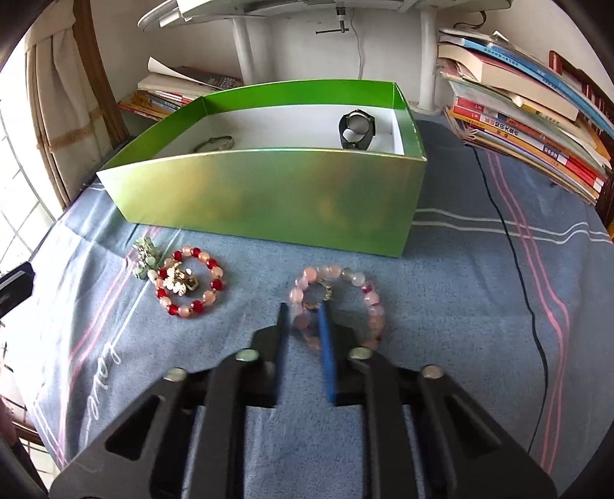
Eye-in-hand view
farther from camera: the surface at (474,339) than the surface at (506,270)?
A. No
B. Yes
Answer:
A.
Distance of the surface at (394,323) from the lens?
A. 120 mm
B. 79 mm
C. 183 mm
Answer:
A.
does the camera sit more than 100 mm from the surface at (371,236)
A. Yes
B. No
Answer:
A.
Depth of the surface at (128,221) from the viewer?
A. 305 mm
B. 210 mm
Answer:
B.
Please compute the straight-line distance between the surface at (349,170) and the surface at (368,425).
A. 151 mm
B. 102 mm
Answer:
B.
